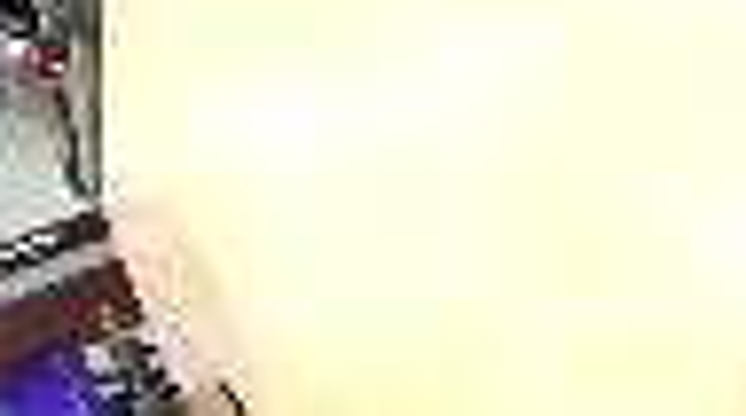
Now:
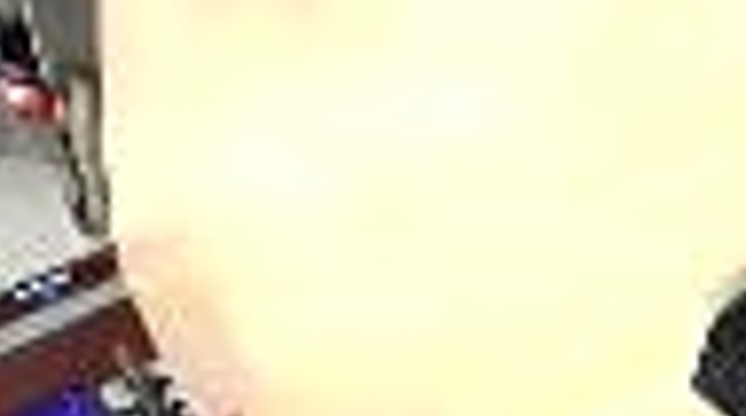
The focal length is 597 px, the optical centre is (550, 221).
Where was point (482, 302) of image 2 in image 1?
[539, 245]
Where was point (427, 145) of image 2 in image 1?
[490, 56]
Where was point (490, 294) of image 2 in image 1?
[551, 235]
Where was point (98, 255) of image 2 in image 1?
[88, 217]
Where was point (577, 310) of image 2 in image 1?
[664, 253]
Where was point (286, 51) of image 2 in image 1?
out of view
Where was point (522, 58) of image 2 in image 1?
out of view
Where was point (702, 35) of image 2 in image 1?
out of view
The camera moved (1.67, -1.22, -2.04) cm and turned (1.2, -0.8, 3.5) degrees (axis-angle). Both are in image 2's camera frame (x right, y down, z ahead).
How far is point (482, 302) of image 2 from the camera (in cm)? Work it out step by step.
In image 1: (539, 245)
Lens distortion: small
Without the rotation = (539, 245) rotated by (-1.2, 0.8, -3.5) degrees = (549, 258)
Shift in x = 549 - 482 = 67 px
Pixels from centre = 549 - 550 = -1 px
Depth = (focal length * move right - pixels from centre * move ahead) / shift = (597 * 1.67 - (-1) * (-2.04)) / 67 = (996.99 - 2.04) / 67 = 994.95 / 67 = 14.9 cm
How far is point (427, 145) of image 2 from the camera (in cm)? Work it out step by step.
In image 1: (490, 56)
Lens distortion: small
Without the rotation = (490, 56) rotated by (-1.2, 0.8, -3.5) degrees = (489, 73)
Shift in y = 73 - 145 = -72 px
Pixels from centre = 73 - 221 = -148 px
Depth = (focal length * move down - pixels from centre * move ahead) / shift = (597 * (-1.22) - (-148) * (-2.04)) / (-72) = (-728.34 - 301.92) / (-72) = -1030.26 / (-72) = 14.3 cm
